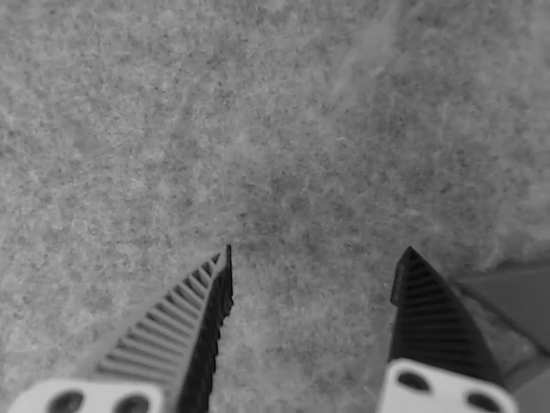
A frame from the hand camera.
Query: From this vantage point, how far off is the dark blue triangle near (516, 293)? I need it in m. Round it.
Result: 0.13 meters
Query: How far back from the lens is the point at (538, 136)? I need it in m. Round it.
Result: 0.13 meters
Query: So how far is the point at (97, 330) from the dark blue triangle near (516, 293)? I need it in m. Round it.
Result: 0.15 meters
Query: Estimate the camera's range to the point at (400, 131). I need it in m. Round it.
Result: 0.13 meters
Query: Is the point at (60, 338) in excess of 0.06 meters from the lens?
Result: yes
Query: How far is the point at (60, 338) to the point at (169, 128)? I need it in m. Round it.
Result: 0.09 meters
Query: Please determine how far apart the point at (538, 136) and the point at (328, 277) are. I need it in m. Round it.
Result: 0.09 meters
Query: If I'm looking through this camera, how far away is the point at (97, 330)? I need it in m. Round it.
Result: 0.14 meters
